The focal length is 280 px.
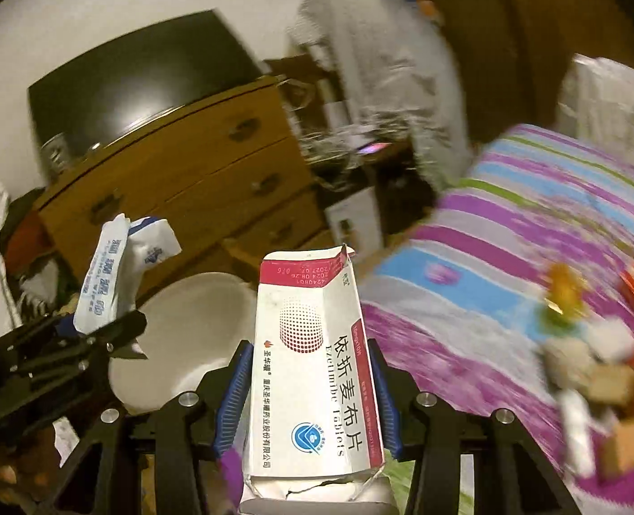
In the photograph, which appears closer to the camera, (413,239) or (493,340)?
(493,340)

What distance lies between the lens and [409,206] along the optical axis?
1.246 m

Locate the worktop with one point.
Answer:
(510, 248)

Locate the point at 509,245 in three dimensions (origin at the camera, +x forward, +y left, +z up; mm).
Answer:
(332, -280, 23)

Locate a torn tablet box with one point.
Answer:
[313,364]

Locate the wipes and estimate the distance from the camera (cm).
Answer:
[105,275], 16.0 cm

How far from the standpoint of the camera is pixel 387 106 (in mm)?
1125

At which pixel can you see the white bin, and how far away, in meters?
[191, 329], 0.460 meters

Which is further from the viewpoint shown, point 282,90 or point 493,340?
point 282,90

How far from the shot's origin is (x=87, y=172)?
47.6 cm

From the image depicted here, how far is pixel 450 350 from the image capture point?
238mm

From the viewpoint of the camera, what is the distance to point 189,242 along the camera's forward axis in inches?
28.27

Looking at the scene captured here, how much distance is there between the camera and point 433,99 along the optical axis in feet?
4.033

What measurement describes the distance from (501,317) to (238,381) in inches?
11.11

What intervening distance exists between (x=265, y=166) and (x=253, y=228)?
0.658ft

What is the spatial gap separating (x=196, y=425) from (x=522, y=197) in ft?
1.925

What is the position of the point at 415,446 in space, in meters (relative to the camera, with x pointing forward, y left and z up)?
(0.059, -0.028, -0.050)

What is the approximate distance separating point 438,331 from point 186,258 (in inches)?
26.90

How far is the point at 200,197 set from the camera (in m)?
0.704

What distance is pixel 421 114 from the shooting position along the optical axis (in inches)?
45.26

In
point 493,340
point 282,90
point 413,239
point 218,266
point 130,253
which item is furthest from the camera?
point 282,90
